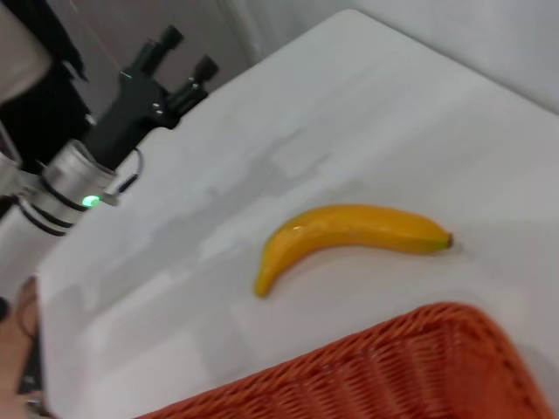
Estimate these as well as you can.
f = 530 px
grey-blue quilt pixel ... no grey-blue quilt in this image
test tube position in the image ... test tube not visible
